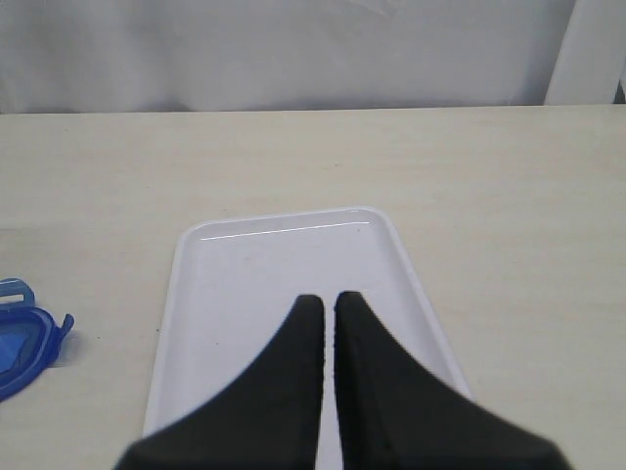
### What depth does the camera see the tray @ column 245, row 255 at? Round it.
16 in

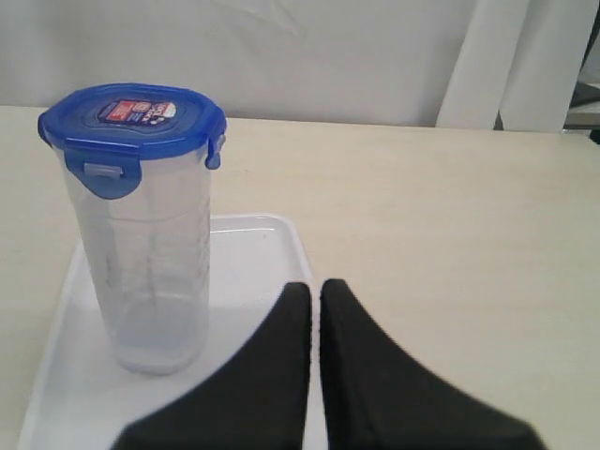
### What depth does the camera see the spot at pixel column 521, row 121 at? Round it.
29 in

